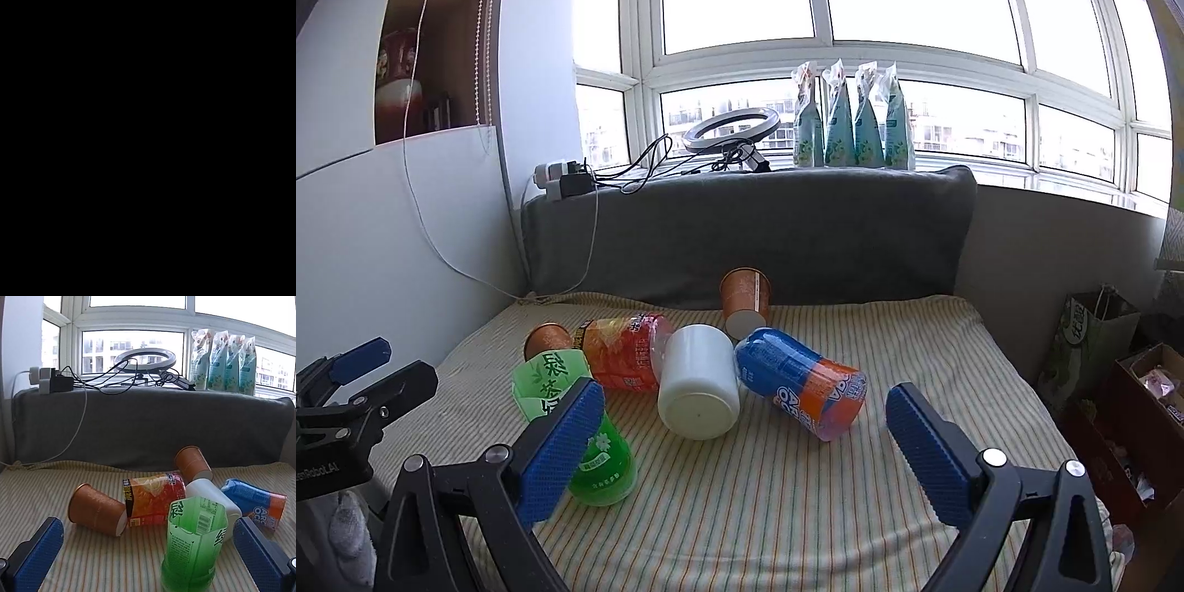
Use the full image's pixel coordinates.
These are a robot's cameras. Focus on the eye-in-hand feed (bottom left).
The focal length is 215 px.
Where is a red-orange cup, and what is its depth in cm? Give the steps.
Location: (154, 498)
Edge pixels: (125, 504), (185, 496)
Size in pixels = √((185 - 125)² + (504 - 496)²) = 61 px
True size ≈ 9.0 cm
Distance from the camera = focal length × true size / size in pixels = 215 × 9.0 / 61 = 31.7 cm
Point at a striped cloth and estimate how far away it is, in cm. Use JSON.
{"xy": [100, 575], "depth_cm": 24.7}
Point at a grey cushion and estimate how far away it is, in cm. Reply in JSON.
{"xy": [153, 425], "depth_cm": 54.1}
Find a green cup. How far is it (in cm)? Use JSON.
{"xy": [193, 551], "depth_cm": 17.9}
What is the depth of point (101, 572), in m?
0.252
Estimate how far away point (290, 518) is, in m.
0.341
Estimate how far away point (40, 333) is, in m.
0.661
